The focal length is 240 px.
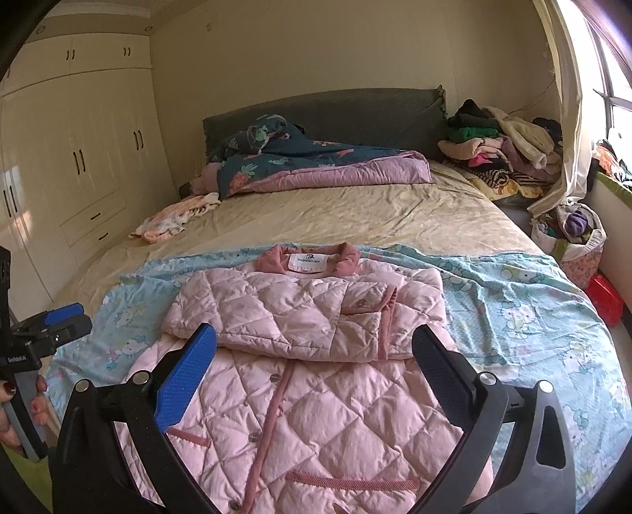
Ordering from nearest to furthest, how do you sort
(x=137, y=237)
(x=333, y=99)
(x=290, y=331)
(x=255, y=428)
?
(x=255, y=428) → (x=290, y=331) → (x=137, y=237) → (x=333, y=99)

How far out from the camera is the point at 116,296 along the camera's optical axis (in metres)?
0.574

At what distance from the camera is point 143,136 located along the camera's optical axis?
6.188 feet

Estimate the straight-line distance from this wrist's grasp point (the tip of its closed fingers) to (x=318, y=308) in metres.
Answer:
0.250

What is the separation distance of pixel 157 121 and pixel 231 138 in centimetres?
158.2

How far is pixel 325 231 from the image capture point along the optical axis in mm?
764

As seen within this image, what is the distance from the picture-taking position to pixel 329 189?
3.905 ft

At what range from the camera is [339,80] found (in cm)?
166.7

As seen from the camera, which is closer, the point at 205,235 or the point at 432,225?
the point at 432,225

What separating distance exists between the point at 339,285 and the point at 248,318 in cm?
15.9

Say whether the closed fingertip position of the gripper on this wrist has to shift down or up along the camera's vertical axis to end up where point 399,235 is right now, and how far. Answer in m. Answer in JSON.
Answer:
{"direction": "up", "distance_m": 0.108}

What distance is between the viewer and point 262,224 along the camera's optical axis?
89.4 cm

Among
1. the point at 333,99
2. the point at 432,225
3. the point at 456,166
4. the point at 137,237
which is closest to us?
the point at 432,225

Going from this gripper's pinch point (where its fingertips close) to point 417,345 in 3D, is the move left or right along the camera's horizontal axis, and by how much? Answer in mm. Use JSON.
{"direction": "right", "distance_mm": 46}

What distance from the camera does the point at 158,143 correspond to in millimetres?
2130

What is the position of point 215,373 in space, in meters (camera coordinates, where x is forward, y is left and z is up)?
(0.319, 0.150, -0.174)

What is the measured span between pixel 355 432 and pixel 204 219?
111.7 centimetres

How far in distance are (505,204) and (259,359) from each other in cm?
161.2

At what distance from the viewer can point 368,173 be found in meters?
1.154

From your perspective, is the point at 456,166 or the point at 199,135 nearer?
the point at 456,166

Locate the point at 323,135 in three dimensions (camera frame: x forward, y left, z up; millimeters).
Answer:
(1736, -71, 971)

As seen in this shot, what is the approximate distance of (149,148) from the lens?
2004mm

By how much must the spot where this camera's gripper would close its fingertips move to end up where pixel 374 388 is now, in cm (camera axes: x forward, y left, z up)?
(14.6, -7.6, -13.1)

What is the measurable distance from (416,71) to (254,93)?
1.476m

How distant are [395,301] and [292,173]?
40.03 inches

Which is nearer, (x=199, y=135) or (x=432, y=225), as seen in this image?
(x=432, y=225)

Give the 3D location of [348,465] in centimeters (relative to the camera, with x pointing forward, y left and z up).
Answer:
(18.6, -3.6, -22.0)
